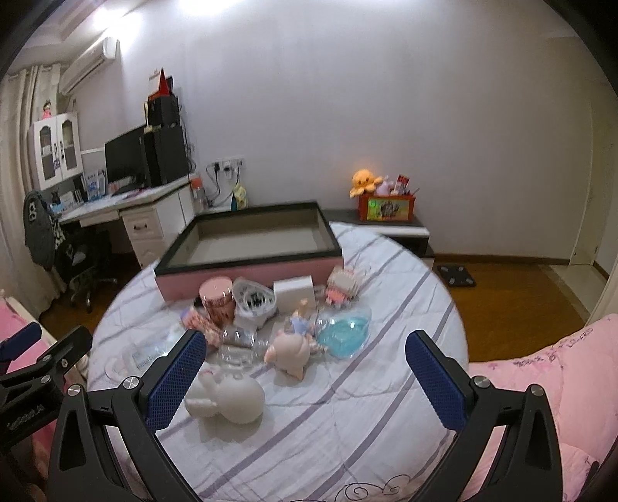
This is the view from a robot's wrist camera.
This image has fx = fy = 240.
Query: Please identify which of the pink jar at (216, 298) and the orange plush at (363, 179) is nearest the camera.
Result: the pink jar
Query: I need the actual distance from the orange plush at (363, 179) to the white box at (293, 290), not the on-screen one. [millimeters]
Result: around 1167mm
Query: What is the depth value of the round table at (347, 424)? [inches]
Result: around 6.7in
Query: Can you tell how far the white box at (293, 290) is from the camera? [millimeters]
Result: around 293mm
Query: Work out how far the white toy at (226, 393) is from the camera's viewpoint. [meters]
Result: around 0.165m
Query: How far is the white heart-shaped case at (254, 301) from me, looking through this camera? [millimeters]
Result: around 285mm
